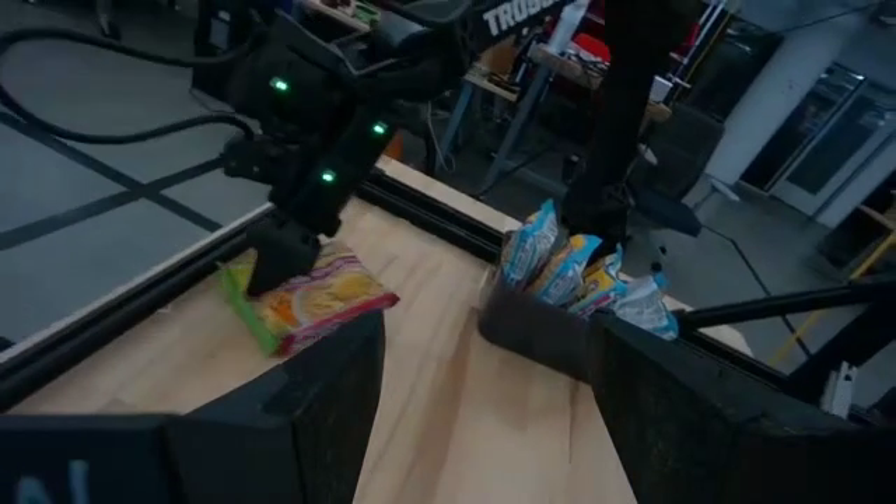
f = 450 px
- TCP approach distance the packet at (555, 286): 344 millimetres
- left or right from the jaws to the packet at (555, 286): right
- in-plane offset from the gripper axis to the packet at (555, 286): right 98 millimetres, down 138 millimetres
